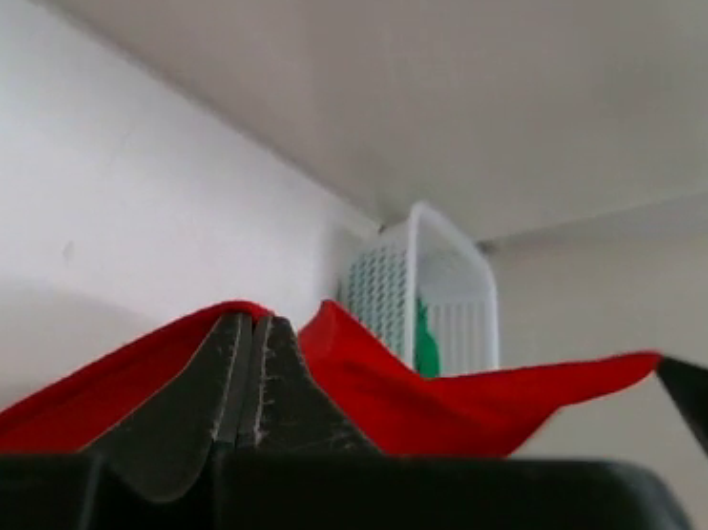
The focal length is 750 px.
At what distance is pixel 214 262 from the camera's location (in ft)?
2.07

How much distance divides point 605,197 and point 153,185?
53.9 centimetres

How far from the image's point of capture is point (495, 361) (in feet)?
3.05

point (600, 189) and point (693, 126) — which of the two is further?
point (600, 189)

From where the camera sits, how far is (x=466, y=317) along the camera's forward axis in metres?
0.94

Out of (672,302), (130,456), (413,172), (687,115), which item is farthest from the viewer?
(672,302)

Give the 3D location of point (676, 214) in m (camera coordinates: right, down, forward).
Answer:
(0.376, -0.060, 0.914)

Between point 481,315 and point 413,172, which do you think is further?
point 481,315

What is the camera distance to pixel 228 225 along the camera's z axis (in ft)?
2.15

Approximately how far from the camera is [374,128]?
717 millimetres

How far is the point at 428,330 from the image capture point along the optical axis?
3.092ft

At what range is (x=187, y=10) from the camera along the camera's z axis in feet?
1.79

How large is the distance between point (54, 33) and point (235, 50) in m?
0.15

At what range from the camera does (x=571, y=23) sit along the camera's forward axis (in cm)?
57.4

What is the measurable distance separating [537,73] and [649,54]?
0.09 m

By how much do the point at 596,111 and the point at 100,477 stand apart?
2.347 ft

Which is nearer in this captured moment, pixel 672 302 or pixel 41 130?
pixel 41 130

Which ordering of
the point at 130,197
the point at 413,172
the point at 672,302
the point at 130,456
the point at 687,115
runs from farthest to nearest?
the point at 672,302 → the point at 413,172 → the point at 687,115 → the point at 130,197 → the point at 130,456

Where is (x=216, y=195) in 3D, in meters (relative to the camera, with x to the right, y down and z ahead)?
(-0.120, -0.061, 0.644)

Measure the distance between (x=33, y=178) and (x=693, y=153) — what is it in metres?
0.63

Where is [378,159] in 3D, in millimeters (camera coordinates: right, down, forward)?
(24, -109, 773)

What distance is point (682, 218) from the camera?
3.001 feet

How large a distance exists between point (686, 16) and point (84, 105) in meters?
0.45
